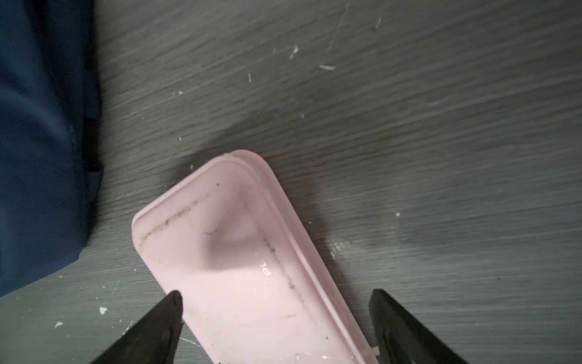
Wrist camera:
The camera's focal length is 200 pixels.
- What depth does the camera see the surface at <336, 256> at?
- ~12.4 centimeters
- Tell me the distance from the viewpoint to the surface at <249, 95>.
- ~11.1 centimeters
- distance from camera to the surface at <247, 278>?
- ~10.4 centimeters
- Which of these is closer to the viewer: the surface at <503, 346> or the surface at <517, 20>?
- the surface at <517, 20>
- Relative to the camera, is the surface at <263, 135> farther off than the surface at <90, 282>?
- no
